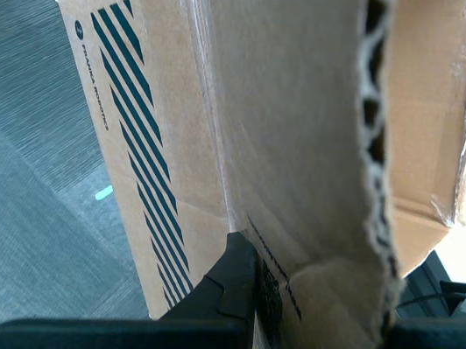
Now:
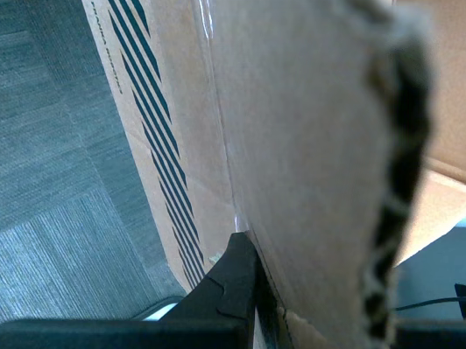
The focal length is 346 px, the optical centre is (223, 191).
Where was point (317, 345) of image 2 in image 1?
on the gripper
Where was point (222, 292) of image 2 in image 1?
on the gripper
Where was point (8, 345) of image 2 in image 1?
on the gripper
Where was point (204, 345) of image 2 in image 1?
on the gripper
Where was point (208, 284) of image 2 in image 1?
on the gripper
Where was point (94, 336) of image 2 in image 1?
on the gripper
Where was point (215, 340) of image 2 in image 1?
on the gripper
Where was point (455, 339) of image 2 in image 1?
on the gripper
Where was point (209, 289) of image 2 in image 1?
on the gripper
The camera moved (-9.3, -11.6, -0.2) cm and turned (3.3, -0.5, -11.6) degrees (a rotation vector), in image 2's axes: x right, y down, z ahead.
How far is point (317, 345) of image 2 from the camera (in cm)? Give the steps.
In image 1: it moves with the camera, so can't triangulate
Depth: about 5.9 cm
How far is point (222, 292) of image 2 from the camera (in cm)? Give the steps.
In image 1: it moves with the camera, so can't triangulate
Depth: about 6.5 cm
